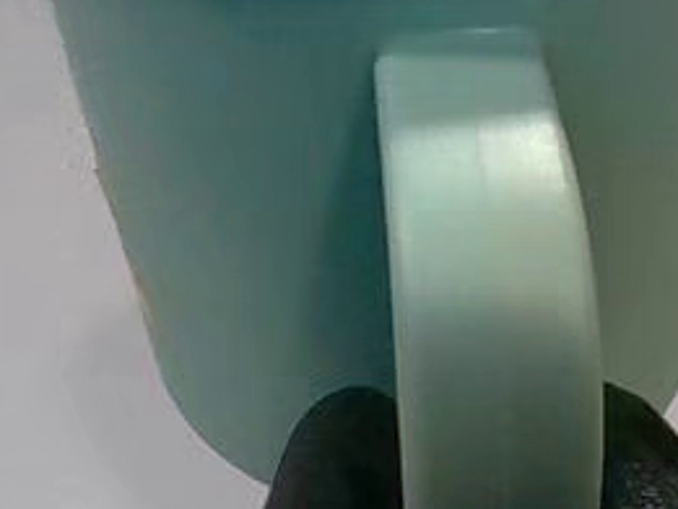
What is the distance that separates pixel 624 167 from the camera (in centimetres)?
9.4

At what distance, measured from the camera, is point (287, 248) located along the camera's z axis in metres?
0.097

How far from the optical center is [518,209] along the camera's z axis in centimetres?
6.4

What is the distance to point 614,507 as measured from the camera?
6.8cm

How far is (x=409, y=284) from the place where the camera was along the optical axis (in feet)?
0.206

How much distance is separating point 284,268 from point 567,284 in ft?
0.135

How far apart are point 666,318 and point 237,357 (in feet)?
0.157

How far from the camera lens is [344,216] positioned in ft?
0.299

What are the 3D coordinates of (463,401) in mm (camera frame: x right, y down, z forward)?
(7, 9, 62)

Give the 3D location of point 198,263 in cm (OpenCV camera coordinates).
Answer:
(-1.4, 0.1, 10.6)

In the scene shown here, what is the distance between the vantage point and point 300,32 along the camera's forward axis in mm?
82

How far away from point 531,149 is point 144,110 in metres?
0.043

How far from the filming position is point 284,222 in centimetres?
9.5

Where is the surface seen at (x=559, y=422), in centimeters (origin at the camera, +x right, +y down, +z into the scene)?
(1.3, 1.0, 6.1)

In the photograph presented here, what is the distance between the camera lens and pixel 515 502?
63 millimetres

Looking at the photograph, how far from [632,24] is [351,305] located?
35mm

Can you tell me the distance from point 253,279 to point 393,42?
0.104ft
